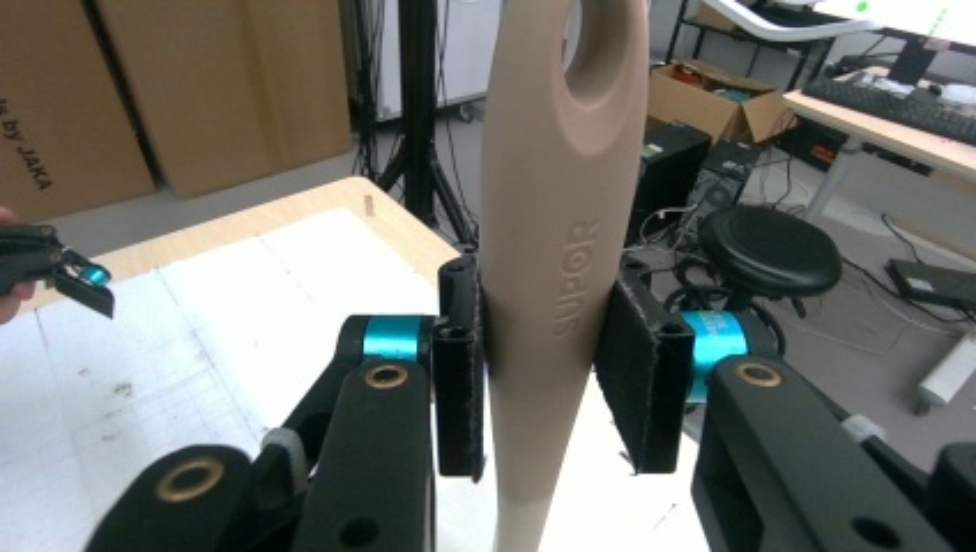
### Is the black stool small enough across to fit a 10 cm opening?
no

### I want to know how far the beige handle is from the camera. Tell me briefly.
Its depth is about 7.9 cm.

